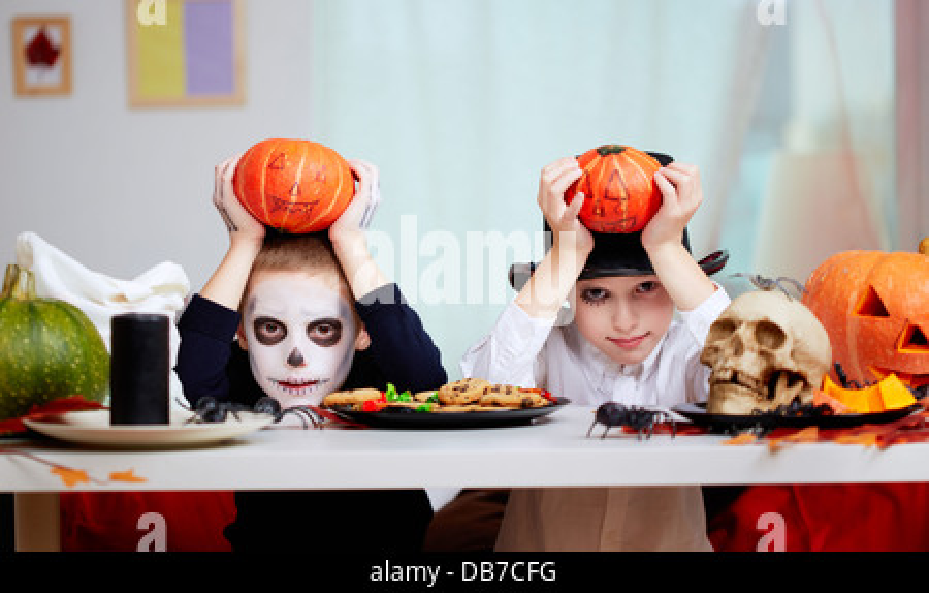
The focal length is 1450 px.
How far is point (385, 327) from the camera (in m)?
1.91
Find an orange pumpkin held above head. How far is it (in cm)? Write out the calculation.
Position in the image: (294, 184)
Edges: (236, 174), (354, 195)
Apparent size = sqrt((354 - 236)**2 + (195 - 174)**2) = 120 px
Actual size ~ 15.4 cm
Distance from the camera = focal length * actual size / apparent size = 1450 * 15.4 / 120 = 186.1 cm
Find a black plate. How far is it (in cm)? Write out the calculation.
Position in the image: (785, 420)
Edges: (676, 412), (919, 408)
Apparent size = sqrt((919 - 676)**2 + (412 - 408)**2) = 243 px
Actual size ~ 25.1 cm
Distance from the camera = focal length * actual size / apparent size = 1450 * 25.1 / 243 = 149.8 cm
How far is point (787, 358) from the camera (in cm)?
151.6
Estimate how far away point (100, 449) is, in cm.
138.7
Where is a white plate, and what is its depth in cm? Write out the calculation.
Position in the image: (143, 432)
Edges: (25, 424), (273, 420)
Apparent size = sqrt((273 - 25)**2 + (424 - 420)**2) = 248 px
Actual size ~ 23.2 cm
Distance from the camera = focal length * actual size / apparent size = 1450 * 23.2 / 248 = 135.6 cm
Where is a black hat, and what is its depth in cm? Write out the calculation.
Position in the image: (620, 255)
Edges: (510, 271), (727, 253)
Apparent size = sqrt((727 - 510)**2 + (271 - 253)**2) = 218 px
Actual size ~ 29.3 cm
Distance from the camera = focal length * actual size / apparent size = 1450 * 29.3 / 218 = 194.9 cm
